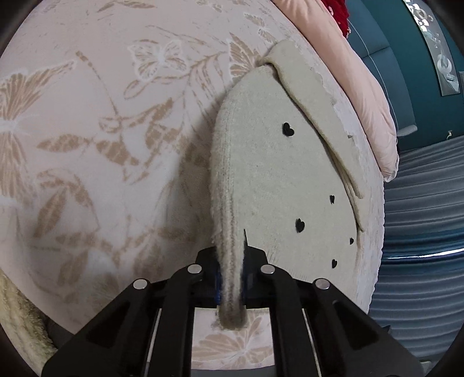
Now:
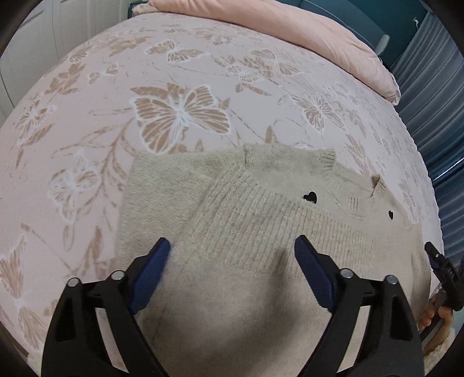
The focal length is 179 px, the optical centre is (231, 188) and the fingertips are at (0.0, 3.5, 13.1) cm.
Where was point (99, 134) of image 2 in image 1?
[197, 42]
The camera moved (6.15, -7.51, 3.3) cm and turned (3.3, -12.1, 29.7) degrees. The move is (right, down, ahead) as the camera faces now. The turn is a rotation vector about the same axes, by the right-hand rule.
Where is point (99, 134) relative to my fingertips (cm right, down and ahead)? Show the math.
Same point in image 1: (197, 42)
Lens distortion: too large to triangulate
Depth ≈ 15.4 cm
Right of the camera ≈ -15.0 cm
Down from the camera ≈ -6.1 cm
Offset = (right, down, depth) − fingertips = (-15.0, -6.1, 15.4) − (0.0, 3.5, 13.1) = (-15.0, -9.6, 2.3) cm
Would closing now pinch that exact spot? no
